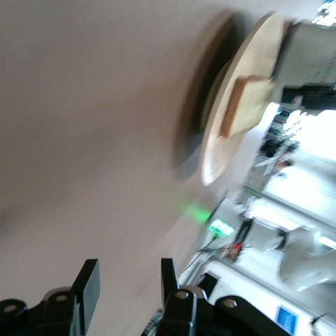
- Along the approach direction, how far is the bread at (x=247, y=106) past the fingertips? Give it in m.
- Roughly 0.296 m.
